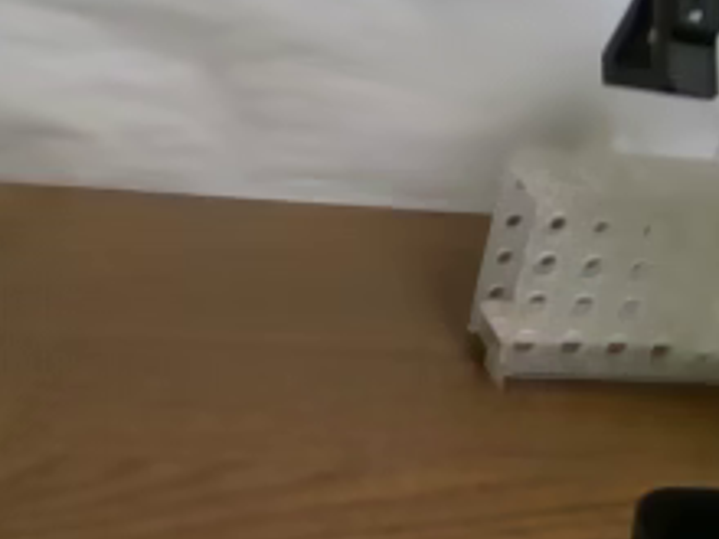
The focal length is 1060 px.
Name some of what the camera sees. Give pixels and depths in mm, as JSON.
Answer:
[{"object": "white rack", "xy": [701, 269], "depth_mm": 491}]

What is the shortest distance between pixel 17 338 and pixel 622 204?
0.27 meters

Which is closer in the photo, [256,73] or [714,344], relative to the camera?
[714,344]

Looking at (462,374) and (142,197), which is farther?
(142,197)

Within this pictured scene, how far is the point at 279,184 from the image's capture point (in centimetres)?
64.4

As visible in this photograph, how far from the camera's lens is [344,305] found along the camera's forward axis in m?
0.54

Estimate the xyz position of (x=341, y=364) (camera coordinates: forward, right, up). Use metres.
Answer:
(0.482, -0.009, -0.044)

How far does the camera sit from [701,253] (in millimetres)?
488

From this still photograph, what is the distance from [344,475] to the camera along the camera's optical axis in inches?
16.07

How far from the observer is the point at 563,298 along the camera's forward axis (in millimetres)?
487

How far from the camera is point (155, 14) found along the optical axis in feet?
1.93

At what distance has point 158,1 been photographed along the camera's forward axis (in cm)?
58.5

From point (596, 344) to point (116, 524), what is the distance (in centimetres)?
24.4

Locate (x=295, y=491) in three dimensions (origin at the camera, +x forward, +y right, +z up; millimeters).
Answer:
(395, -25, -84)

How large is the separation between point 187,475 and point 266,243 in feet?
0.71

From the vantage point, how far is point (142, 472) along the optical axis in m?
0.39

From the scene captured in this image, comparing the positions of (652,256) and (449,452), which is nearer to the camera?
(449,452)

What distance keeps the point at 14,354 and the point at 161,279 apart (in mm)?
99
